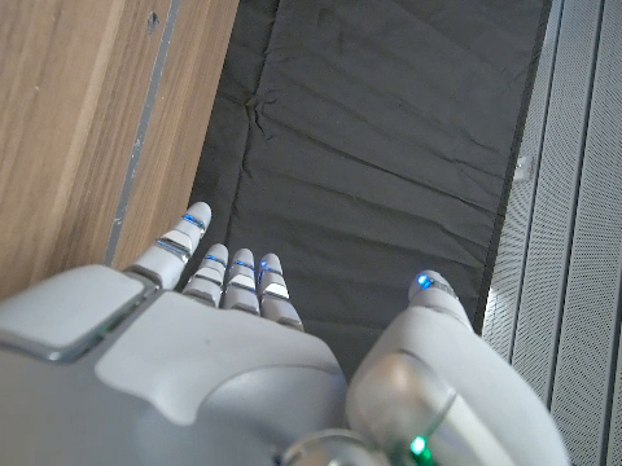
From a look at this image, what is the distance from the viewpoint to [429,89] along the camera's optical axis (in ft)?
2.645

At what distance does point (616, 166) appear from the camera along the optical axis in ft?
4.179

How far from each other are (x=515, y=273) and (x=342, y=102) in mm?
1403

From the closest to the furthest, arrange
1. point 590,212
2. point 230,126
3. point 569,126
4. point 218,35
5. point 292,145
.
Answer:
point 218,35 → point 230,126 → point 292,145 → point 590,212 → point 569,126

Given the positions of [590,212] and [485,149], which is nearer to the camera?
[485,149]

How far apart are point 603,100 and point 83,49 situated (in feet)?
6.411

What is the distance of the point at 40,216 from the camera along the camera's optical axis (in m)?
0.142

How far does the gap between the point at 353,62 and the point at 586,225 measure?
1.306 m

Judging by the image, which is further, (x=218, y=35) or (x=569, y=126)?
(x=569, y=126)

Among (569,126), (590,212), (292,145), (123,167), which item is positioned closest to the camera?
(123,167)

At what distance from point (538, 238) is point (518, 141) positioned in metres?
0.845

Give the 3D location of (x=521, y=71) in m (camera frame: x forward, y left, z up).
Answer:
(0.880, -0.614, 0.436)

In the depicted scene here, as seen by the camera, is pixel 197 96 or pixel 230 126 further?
pixel 230 126

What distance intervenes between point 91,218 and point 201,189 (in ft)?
1.275

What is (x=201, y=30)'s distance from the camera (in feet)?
1.127

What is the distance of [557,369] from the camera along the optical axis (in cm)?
129.1

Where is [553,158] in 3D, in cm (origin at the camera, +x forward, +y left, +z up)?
(150.9, -121.7, 34.5)

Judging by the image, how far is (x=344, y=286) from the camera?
2.316 feet

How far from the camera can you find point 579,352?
4.053 feet

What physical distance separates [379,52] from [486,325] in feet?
4.918

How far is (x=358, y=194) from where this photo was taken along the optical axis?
72.1 cm

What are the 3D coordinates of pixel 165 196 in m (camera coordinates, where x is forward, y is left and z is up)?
(0.346, 0.180, 0.042)

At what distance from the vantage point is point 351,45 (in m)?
0.726
